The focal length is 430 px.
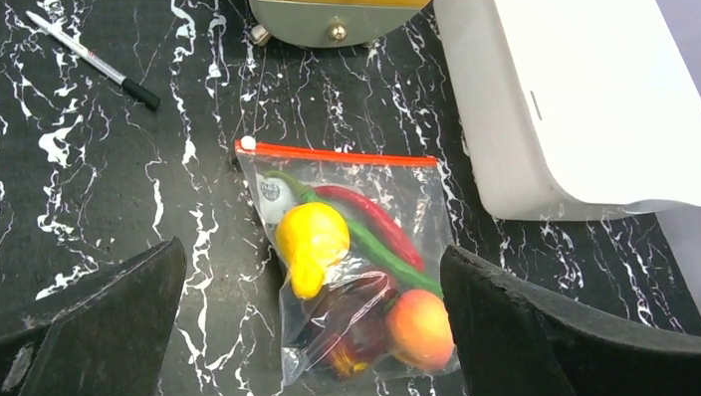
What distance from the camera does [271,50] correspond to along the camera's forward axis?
1.741 ft

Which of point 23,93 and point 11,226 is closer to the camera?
point 11,226

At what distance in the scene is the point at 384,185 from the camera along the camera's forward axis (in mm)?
530

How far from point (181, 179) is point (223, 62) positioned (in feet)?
0.520

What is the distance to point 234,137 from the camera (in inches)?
18.43

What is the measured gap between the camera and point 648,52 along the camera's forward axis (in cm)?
64.3

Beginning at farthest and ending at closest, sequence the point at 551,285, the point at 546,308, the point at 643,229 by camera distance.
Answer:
the point at 643,229 → the point at 551,285 → the point at 546,308

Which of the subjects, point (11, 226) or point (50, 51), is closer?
point (11, 226)

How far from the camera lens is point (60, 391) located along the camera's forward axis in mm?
76

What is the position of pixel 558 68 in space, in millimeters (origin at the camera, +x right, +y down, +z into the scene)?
(286, -180, 617)

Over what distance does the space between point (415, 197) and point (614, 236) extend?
0.342 meters

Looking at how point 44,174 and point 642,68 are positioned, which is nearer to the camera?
point 44,174

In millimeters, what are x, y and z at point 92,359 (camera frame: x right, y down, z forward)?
(-55, 34, 86)

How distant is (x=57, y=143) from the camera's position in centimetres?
38.9

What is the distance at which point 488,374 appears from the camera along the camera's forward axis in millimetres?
110

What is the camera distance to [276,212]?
1.417ft

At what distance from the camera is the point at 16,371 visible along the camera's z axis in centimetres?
6.4

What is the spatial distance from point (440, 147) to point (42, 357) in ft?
1.820

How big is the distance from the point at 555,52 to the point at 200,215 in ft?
1.768

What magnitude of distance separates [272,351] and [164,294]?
0.997 ft

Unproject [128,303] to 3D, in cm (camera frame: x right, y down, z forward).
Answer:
(-5.6, 2.7, 10.4)

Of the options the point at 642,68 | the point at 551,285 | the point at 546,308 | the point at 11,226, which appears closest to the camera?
the point at 546,308

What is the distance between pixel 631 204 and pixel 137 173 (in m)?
0.541
